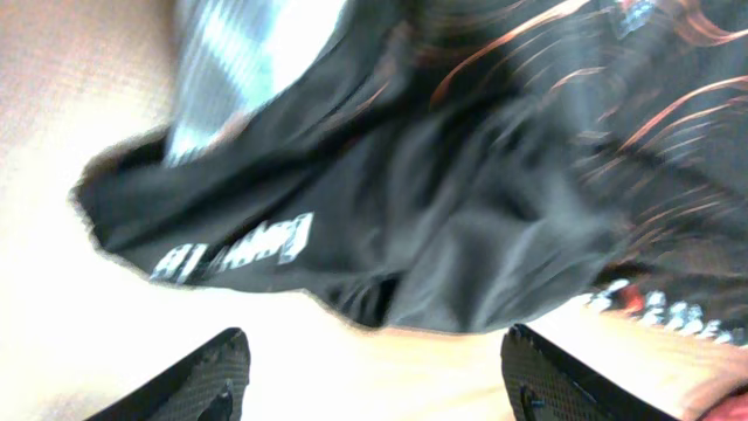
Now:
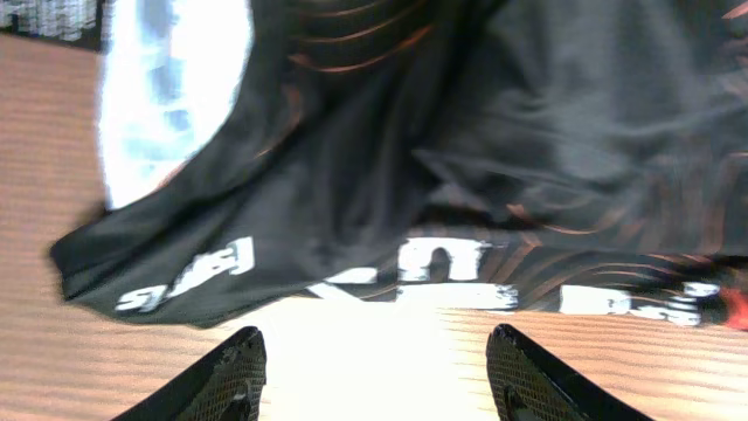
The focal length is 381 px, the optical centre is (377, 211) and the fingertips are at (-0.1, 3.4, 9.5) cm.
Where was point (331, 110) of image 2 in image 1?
[416, 104]
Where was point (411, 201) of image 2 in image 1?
[469, 209]
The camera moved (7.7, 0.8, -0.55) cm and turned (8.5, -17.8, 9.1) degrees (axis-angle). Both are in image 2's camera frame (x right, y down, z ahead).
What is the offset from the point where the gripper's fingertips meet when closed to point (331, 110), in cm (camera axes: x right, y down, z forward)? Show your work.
Same point in image 1: (416, 104)
Lens distortion: small
With the camera's turn undone = (416, 104) rotated by (-8.5, 17.8, -9.1) degrees = (526, 143)
Shift in x = 526 - 331 = 195 px
Pixels from centre = 526 - 377 = 149 px
Depth = (focal length * move right - pixels from centre * move ahead) / shift = (381 * 7.7 - 149 * (-0.55)) / 195 = (2933.7 - (-81.95)) / 195 = 3015.65 / 195 = 15.5 cm
Right of the camera = (x - centre x) * depth / focal length = (331 - 377) * 15.5 / 381 = -1.9 cm
Down from the camera = (y - centre y) * depth / focal length = (110 - 211) * 15.5 / 381 = -4.1 cm
From the fingertips = (right, down, depth) - fingertips = (-1.9, -4.1, 15.5) - (-0.1, 3.4, 9.5) = (-1.8, -7.5, 6.0) cm
Between the fingers? no
